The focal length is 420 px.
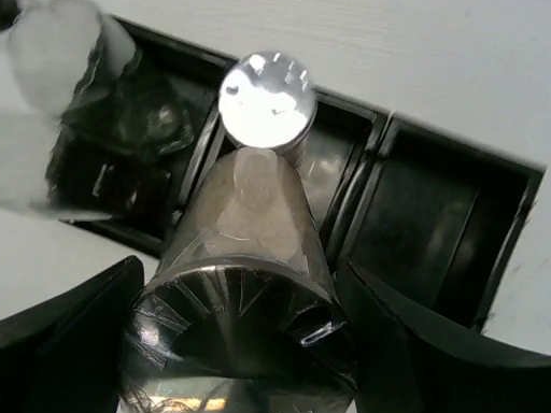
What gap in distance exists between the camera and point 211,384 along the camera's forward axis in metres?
0.10

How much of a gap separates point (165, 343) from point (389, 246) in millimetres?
316

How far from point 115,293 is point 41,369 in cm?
4.1

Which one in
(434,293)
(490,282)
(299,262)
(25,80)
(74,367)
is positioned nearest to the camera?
(74,367)

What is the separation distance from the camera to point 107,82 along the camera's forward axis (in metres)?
0.23

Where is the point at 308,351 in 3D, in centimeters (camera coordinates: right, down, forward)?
(0.8, 3.7, 10.6)

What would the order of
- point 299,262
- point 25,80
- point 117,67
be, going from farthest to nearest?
point 117,67
point 25,80
point 299,262

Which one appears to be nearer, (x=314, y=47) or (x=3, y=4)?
(x=3, y=4)

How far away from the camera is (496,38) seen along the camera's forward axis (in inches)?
15.65

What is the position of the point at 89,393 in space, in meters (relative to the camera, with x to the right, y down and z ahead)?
(-0.046, 0.046, 0.100)

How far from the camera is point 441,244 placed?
1.280 ft

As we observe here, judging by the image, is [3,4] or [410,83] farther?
[410,83]

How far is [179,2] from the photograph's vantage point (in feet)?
1.34

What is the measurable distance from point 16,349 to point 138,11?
0.41 m

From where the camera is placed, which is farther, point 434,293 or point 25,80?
point 434,293

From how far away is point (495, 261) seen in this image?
32.8 cm

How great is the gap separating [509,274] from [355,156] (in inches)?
7.07

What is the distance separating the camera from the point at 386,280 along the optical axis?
1.284ft

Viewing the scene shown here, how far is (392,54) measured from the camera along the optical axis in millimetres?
400

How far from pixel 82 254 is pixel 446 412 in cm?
40.6

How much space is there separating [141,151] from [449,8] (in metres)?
0.31

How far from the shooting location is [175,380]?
10.5cm

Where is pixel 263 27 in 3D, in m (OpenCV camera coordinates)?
(-0.012, -0.170, 0.405)
